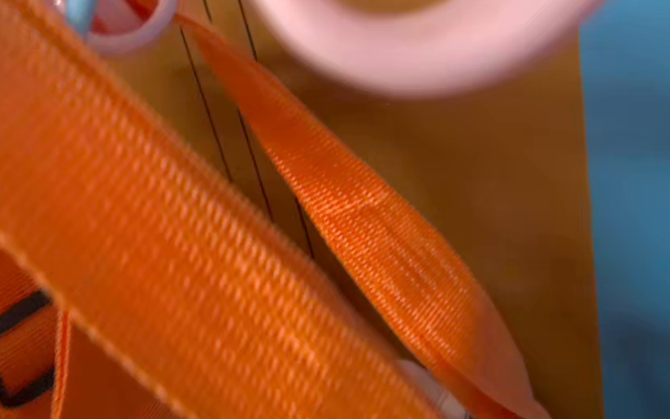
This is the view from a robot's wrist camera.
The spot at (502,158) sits 12 inches from the camera.
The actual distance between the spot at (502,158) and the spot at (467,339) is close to 6 inches.
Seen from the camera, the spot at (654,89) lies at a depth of 10 inches.
